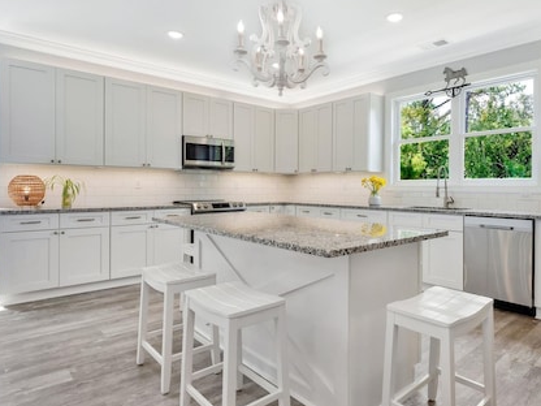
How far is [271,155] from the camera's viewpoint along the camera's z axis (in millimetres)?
6117

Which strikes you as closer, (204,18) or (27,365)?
(27,365)

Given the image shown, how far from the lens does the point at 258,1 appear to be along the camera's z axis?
330cm

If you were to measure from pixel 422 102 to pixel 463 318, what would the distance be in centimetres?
384

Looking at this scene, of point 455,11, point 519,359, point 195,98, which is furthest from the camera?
point 195,98

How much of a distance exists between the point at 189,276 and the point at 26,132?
9.95ft

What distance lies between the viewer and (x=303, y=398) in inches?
77.6

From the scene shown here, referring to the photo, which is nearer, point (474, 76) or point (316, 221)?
point (316, 221)

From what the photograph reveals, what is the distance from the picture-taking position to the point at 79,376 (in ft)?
7.94

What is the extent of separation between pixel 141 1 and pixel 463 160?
3.63m

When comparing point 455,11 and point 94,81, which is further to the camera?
point 94,81

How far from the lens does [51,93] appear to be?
435 cm

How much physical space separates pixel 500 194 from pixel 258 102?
156 inches

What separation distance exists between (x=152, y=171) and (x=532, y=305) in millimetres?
4626

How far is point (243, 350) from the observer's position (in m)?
2.43

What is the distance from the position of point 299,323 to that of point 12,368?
1856 millimetres

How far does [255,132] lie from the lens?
592 cm

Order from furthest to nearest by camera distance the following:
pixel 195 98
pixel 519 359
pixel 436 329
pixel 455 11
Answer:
pixel 195 98, pixel 455 11, pixel 519 359, pixel 436 329

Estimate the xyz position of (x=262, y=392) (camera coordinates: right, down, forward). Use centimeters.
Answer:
(-3, 105, 213)

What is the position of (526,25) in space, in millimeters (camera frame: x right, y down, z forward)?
(2475, -1718, 3379)

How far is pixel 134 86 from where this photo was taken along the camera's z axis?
4845 millimetres

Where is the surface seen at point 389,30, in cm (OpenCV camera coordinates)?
(123, -176, 375)

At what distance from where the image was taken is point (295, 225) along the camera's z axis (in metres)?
2.27
